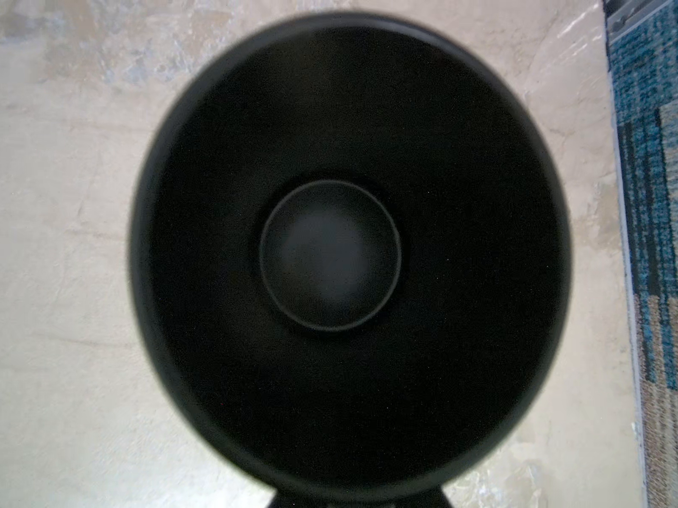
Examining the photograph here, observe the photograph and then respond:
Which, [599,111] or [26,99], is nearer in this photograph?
[26,99]

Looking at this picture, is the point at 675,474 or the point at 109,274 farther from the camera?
the point at 675,474

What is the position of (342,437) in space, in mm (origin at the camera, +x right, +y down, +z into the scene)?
(1, 37, 62)

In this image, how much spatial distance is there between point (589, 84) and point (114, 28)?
0.263 meters

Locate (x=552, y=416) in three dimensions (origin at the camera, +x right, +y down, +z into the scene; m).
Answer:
(0.126, 0.089, 0.160)

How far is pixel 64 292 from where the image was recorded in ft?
0.437

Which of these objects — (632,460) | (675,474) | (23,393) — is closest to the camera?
(23,393)

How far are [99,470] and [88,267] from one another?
0.083 metres

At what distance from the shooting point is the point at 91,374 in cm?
13.3

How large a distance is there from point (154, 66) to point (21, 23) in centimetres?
5.4

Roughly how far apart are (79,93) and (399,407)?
7.05 inches

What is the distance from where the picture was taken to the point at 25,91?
13.3cm

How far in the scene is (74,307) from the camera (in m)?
0.133

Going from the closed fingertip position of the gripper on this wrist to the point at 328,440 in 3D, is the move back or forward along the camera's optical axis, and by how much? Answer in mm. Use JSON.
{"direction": "back", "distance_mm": 34}

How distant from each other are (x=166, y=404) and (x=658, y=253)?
33.4 cm

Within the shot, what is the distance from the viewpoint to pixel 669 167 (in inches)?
7.51

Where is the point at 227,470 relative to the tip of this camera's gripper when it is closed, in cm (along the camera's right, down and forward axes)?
(-5.7, 4.6, 4.4)

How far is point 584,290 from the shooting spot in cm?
16.5

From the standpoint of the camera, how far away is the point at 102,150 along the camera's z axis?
13.6 centimetres

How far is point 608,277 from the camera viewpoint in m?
0.167

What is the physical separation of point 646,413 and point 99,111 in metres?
0.405

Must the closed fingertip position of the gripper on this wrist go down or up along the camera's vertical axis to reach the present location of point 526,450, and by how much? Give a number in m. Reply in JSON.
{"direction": "down", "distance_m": 0.056}

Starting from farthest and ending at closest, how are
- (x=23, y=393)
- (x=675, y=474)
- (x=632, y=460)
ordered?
1. (x=675, y=474)
2. (x=632, y=460)
3. (x=23, y=393)

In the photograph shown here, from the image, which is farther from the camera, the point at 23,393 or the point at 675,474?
the point at 675,474

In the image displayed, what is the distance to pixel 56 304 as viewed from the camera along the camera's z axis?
5.22 inches

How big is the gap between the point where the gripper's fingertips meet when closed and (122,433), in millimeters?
111

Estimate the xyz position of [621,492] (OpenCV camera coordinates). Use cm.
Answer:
(17.3, 13.7, 16.5)
